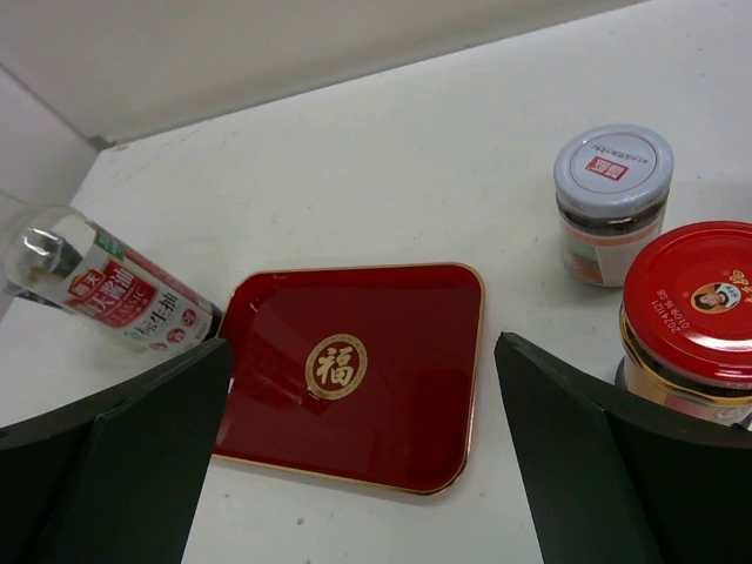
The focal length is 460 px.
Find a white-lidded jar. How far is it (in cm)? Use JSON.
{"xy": [615, 170], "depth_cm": 25.5}
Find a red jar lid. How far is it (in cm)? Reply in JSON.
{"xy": [687, 288], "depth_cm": 17.0}
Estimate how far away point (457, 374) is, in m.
0.328
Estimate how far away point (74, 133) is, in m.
0.795
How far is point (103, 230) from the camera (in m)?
0.340
